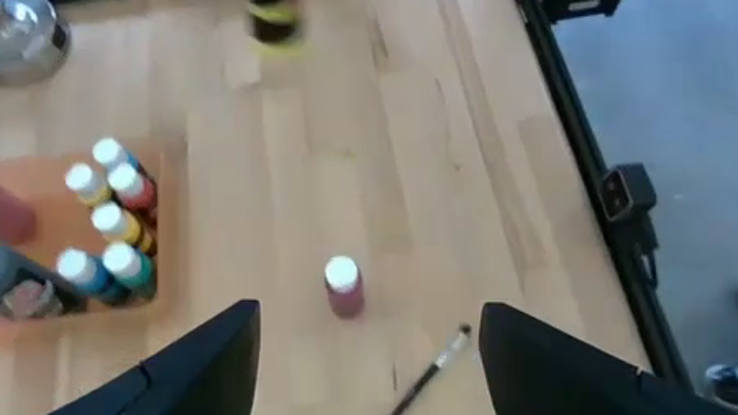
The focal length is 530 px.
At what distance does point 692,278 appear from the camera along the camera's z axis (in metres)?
1.411

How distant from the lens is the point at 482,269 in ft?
1.790

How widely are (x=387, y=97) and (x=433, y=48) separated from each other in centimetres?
9.2

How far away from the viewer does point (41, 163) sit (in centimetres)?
54.7

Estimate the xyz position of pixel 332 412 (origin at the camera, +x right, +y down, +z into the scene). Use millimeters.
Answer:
(-35, 191, 484)

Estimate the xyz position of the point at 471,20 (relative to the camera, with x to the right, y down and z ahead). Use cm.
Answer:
(12.6, -23.4, 69.0)

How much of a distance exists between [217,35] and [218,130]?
14.9cm

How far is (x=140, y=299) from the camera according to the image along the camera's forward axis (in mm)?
510

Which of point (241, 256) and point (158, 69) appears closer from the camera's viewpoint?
point (241, 256)

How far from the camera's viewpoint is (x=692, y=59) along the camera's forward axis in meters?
1.717

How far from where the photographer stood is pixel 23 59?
634mm

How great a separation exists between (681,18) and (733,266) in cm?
83.1

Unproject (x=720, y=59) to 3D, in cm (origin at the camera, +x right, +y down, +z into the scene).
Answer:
(105.3, -44.3, 171.5)

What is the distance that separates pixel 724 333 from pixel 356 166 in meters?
1.203

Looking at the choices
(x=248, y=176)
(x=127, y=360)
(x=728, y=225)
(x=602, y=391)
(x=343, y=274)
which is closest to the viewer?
(x=602, y=391)

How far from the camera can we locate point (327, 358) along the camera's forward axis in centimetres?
50.6

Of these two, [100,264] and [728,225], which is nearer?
[100,264]

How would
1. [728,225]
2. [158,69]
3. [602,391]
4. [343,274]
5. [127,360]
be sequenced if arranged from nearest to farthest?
[602,391] → [343,274] → [127,360] → [158,69] → [728,225]

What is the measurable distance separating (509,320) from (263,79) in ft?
1.980

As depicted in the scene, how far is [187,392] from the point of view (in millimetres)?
64

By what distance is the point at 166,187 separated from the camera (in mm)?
533

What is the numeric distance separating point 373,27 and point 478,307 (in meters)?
0.377

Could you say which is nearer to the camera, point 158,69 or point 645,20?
point 158,69
